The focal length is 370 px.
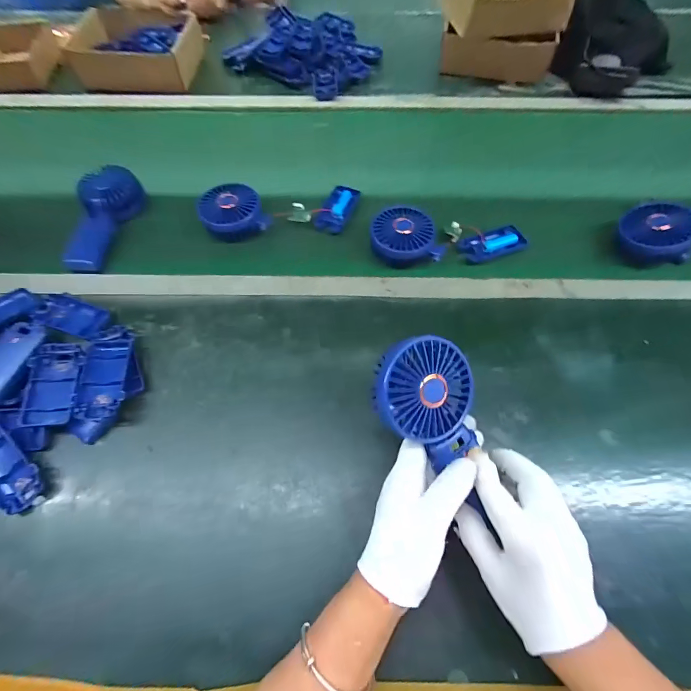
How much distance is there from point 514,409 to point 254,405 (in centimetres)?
29.7

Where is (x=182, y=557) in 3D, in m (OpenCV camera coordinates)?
(-0.158, 0.205, 0.355)

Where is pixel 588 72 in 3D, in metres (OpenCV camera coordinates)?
(0.438, -0.493, 0.659)

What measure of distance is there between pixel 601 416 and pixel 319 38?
87.5 centimetres

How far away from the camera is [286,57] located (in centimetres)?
73.7

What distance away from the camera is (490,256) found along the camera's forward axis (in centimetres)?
51.6

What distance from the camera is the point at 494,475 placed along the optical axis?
309 mm

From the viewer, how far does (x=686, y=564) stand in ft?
1.135

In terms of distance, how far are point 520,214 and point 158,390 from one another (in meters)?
0.647

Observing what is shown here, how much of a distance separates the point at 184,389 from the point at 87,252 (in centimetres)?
25.5

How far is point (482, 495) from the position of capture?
1.008 ft

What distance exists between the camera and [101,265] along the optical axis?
51.3 cm

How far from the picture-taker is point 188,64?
28.23 inches

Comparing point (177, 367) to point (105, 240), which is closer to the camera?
point (177, 367)

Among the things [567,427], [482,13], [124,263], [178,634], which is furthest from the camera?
[482,13]

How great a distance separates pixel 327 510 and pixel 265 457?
8.6 centimetres

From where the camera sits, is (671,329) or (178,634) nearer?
(178,634)

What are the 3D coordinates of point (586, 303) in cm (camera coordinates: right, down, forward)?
(31.4, -5.4, 47.6)

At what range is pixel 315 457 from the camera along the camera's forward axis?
39.6 cm

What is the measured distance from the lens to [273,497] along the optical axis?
1.252ft

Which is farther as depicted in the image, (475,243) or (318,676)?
(475,243)

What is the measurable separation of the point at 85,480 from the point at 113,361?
0.424 ft

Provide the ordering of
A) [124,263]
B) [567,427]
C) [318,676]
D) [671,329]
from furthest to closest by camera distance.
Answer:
[124,263], [671,329], [567,427], [318,676]
